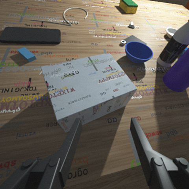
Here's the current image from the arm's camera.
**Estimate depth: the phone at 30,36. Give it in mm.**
338 millimeters

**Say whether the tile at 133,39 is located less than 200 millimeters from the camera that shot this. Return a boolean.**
False

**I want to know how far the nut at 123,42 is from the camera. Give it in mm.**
360 millimeters

